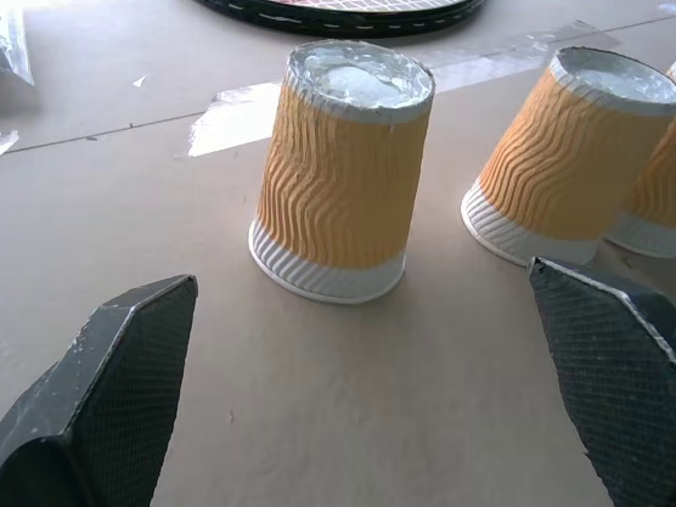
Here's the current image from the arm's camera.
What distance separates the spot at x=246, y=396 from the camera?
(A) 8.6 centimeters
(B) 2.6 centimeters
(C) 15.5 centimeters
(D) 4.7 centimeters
C
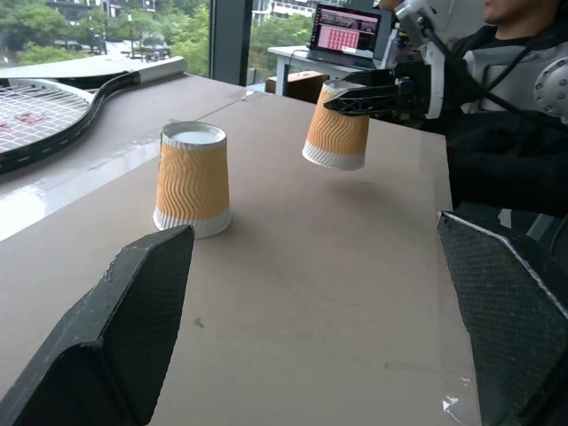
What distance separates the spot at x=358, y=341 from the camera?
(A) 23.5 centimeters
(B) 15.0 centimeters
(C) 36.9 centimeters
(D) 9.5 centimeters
A
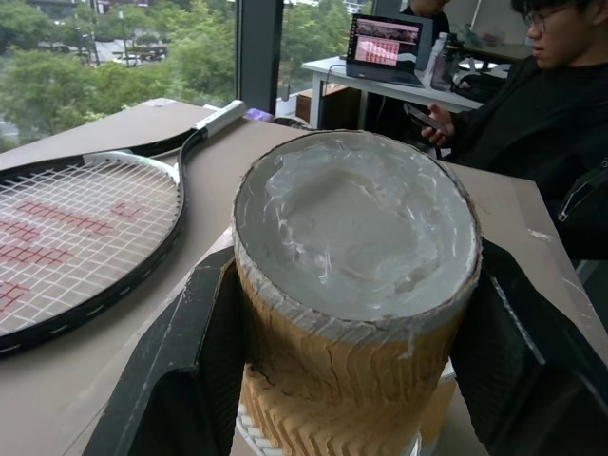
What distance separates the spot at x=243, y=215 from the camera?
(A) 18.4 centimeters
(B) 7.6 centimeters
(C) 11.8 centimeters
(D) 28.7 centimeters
B
